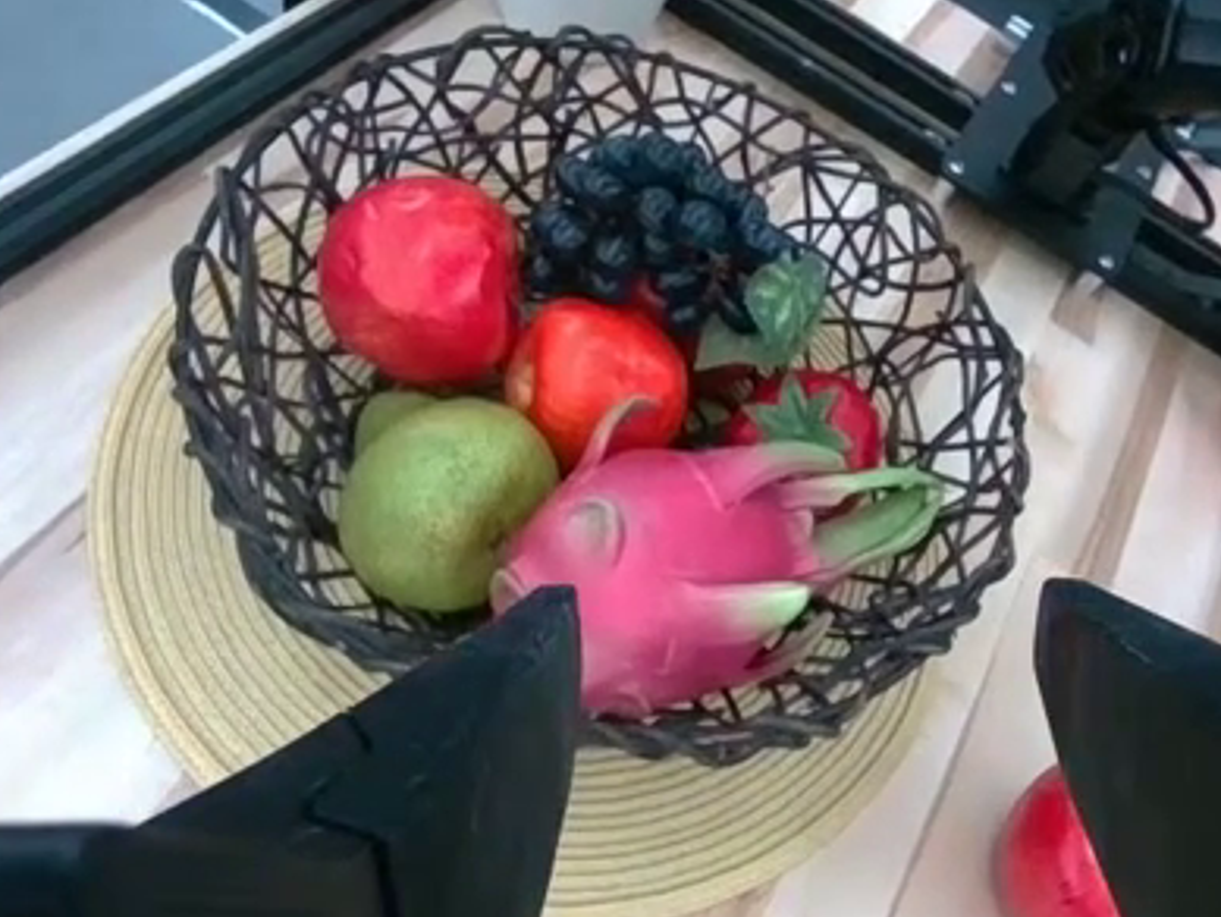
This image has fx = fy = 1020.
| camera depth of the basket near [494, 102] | 44.7 cm |
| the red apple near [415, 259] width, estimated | 7.2 cm |
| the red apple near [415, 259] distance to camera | 37.2 cm |
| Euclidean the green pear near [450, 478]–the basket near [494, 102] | 19.1 cm |
